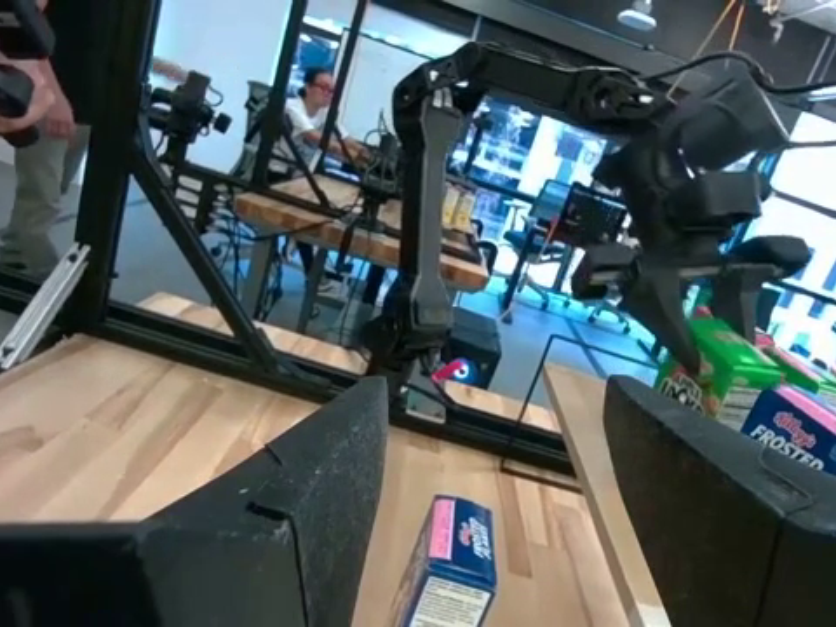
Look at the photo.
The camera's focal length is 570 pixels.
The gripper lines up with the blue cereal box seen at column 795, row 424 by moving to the right.
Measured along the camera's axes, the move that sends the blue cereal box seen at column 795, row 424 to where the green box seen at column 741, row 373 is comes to 0 cm to the left, 2 cm up and 6 cm forward.
